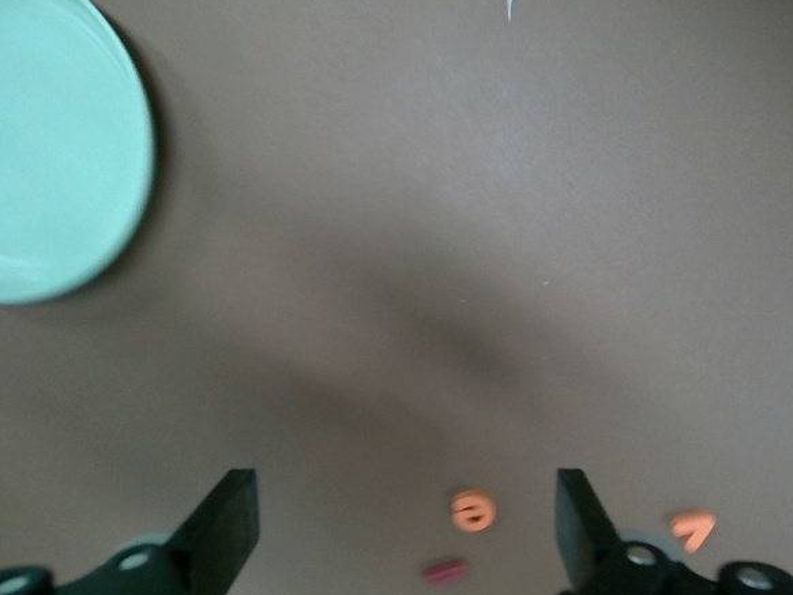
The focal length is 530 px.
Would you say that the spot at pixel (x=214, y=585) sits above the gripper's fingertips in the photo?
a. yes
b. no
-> b
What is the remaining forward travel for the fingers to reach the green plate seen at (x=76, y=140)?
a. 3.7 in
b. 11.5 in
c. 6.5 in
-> c
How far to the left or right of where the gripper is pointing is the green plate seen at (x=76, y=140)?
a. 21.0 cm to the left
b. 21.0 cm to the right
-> a
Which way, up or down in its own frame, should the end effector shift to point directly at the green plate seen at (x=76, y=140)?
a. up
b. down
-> a
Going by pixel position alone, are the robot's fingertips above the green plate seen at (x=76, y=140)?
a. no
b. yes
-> a
